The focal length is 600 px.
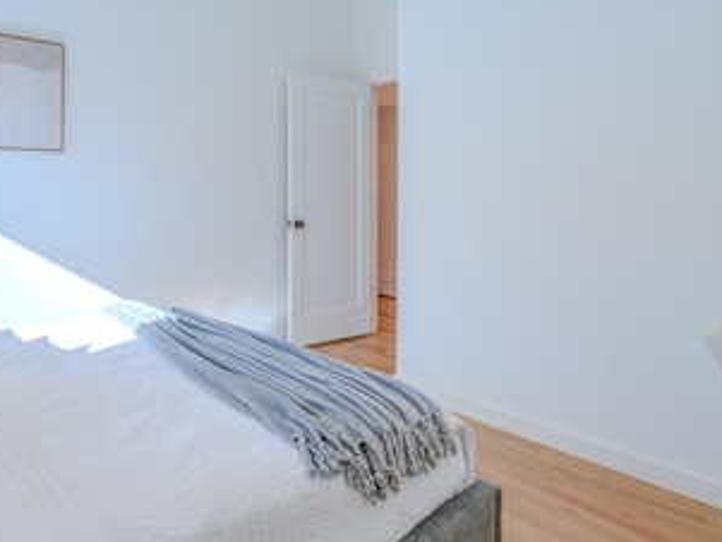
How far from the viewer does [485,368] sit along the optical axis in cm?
327

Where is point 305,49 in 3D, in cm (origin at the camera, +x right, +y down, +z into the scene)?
(-43, -164, 427)

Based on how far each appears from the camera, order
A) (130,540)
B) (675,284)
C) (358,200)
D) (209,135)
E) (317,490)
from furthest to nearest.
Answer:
(358,200) > (209,135) > (675,284) > (317,490) > (130,540)

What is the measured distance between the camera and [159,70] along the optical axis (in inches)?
137

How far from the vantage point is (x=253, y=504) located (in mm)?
1254

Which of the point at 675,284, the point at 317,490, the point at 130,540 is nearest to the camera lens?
the point at 130,540

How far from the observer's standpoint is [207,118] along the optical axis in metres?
3.76

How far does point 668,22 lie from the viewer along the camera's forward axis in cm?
252

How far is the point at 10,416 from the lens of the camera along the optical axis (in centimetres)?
146

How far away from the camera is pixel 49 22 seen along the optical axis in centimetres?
294

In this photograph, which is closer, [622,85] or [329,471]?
[329,471]

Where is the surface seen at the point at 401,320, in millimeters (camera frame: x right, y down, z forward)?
(182, 257, 3616)

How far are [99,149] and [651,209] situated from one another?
275cm

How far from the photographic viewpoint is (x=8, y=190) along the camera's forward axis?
2.92 metres

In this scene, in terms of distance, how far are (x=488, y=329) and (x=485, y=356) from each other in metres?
0.14

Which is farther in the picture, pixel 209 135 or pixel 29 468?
pixel 209 135

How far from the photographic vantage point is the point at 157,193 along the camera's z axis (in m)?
3.57

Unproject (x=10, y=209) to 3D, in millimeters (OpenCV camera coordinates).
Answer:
(-1908, -322, 2937)

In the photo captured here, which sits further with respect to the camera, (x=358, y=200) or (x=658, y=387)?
(x=358, y=200)

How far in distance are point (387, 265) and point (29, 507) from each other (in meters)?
5.67

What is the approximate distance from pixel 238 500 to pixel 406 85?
8.69ft

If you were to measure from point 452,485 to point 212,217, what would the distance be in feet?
8.69

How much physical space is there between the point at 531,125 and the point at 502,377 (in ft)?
3.97
